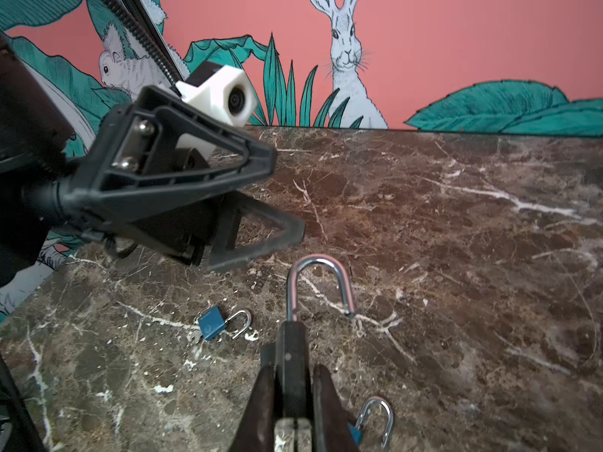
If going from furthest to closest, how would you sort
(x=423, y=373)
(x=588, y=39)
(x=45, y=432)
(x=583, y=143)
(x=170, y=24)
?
(x=170, y=24) > (x=583, y=143) > (x=588, y=39) > (x=45, y=432) > (x=423, y=373)

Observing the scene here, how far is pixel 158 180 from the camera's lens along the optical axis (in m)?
0.115

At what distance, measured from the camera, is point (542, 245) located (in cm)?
32.5

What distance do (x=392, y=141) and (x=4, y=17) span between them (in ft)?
2.572

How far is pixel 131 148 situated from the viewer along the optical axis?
4.81 inches

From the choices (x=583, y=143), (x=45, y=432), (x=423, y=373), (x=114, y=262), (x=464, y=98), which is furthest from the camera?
(x=114, y=262)

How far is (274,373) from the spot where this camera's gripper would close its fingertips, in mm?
14

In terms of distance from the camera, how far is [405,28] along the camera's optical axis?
45.1 centimetres

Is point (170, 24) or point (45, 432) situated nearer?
point (45, 432)

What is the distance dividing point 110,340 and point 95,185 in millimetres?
423

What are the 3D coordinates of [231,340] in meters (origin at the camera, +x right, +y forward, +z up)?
(-0.100, 0.352, -0.152)

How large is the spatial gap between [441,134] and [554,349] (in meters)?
0.364

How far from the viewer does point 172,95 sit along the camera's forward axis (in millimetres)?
130

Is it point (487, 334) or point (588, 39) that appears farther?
point (588, 39)

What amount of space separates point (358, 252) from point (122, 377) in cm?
39.4

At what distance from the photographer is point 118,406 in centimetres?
33.4

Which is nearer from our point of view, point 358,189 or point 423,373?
point 423,373

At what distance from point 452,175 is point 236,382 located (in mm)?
436

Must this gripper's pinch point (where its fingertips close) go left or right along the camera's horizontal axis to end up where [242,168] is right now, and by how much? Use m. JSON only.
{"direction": "left", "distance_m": 0.023}

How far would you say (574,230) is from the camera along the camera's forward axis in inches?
12.85

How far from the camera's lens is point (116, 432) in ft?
1.028

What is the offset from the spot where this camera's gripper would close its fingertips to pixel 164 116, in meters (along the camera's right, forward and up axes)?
(-0.066, 0.038, 0.107)

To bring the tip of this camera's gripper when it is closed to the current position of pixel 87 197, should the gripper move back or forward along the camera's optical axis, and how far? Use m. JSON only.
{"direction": "forward", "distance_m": 0.018}

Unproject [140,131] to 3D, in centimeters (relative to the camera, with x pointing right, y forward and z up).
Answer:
(-8.1, 12.5, 4.4)

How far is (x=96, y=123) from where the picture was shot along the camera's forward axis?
24.74 inches

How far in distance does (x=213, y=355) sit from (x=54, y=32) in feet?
2.368

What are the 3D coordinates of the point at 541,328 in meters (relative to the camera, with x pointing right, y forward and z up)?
(0.250, 0.274, -0.101)
